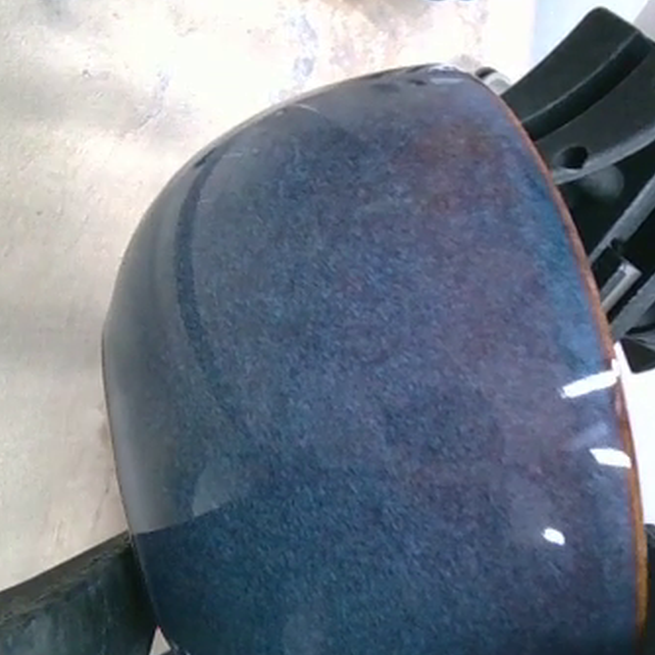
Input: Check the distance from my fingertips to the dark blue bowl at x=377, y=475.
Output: approx. 2.1 in
